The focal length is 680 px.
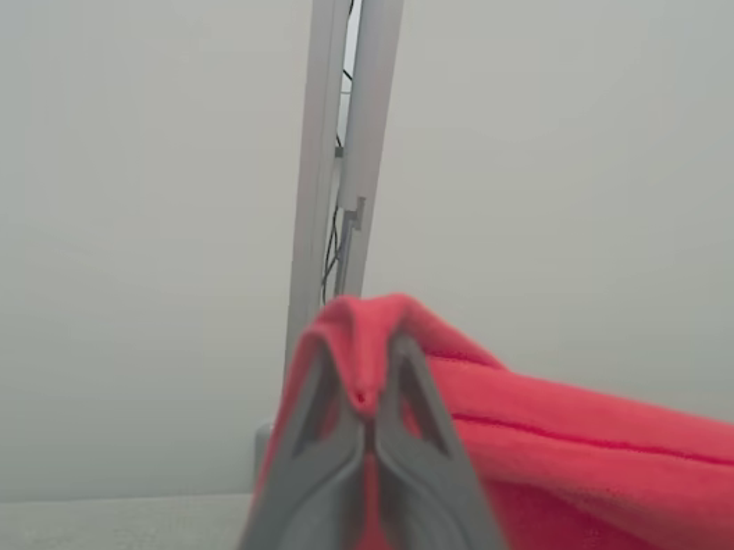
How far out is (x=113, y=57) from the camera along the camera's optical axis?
0.556m

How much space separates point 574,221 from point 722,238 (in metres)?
0.173

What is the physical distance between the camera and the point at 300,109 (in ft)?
1.968

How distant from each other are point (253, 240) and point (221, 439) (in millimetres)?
233

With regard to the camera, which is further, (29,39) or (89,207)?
(89,207)

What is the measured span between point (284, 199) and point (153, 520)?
1.031 ft

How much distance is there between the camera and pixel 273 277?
0.669m

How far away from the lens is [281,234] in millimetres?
650

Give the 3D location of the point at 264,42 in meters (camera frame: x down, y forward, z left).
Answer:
(-0.193, 0.570, 0.086)

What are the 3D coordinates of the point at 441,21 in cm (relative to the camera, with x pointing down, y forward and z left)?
(-22.1, 59.5, -6.4)

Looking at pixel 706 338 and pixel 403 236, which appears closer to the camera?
pixel 403 236

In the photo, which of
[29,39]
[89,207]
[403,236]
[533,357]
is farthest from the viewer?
[533,357]

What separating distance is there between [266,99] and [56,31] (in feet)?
0.564

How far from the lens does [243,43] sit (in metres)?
0.568

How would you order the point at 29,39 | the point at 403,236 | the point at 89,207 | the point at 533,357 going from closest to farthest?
the point at 29,39, the point at 89,207, the point at 403,236, the point at 533,357

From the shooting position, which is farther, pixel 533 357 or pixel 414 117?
pixel 533 357

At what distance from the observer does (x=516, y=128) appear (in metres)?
0.648

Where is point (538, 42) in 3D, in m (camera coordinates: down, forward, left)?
(-0.210, 0.614, -0.154)

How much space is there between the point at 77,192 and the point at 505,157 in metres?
0.391

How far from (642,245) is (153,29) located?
1.711 feet

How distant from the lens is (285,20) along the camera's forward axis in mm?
565

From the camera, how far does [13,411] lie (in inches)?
27.02

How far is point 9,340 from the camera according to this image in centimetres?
65.1
